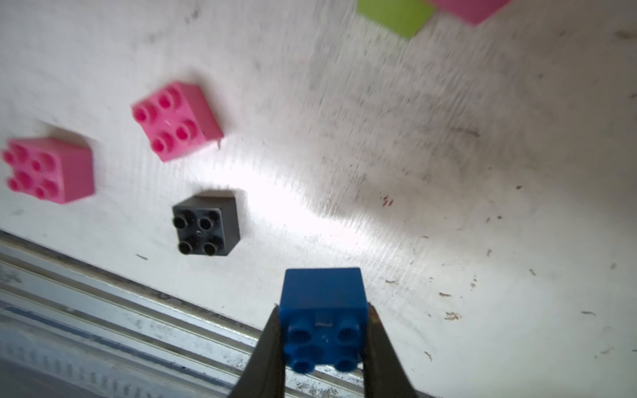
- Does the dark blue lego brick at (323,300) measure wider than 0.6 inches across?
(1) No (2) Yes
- 2
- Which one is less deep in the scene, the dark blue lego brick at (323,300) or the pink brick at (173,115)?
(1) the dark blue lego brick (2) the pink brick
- 1
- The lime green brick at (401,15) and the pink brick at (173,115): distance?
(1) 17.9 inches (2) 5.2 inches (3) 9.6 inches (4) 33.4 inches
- 2
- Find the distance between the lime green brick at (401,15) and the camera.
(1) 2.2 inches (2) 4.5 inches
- 2
